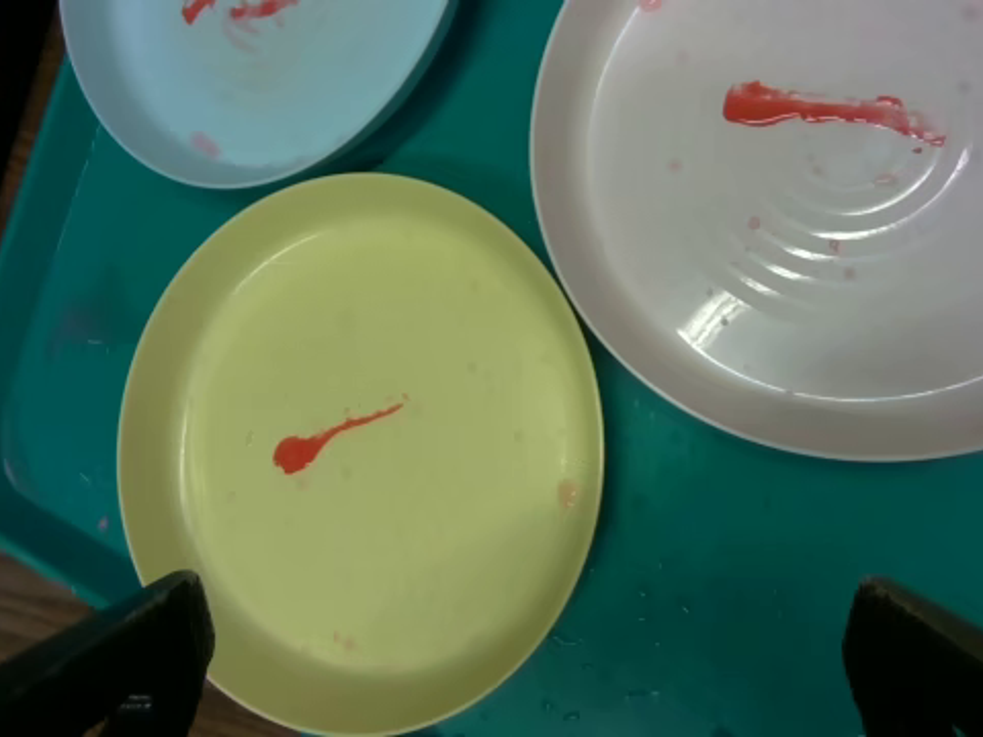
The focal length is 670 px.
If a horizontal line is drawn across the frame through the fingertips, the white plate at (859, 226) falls above it.
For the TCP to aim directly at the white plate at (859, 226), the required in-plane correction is 9.4 cm to the right and 2.9 cm up.
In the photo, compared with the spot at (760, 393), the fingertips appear lower.
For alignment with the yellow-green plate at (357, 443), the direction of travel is left.
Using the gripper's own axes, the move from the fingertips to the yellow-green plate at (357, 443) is 6.1 cm to the left, 5.3 cm down and 13.3 cm forward.
